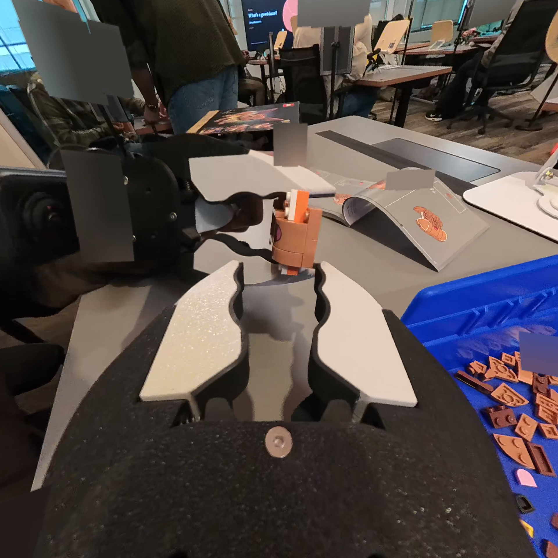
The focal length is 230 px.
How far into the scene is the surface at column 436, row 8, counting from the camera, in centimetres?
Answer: roughly 483.9 cm
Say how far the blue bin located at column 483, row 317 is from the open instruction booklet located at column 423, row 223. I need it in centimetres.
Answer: roughly 17.9 cm
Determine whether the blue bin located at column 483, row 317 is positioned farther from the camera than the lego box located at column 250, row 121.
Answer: no
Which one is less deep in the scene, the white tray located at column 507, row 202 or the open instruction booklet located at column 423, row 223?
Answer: the open instruction booklet
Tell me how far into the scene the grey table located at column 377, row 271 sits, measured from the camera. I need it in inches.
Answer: roughly 11.0 in
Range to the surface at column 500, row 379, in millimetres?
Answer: roughly 182 mm
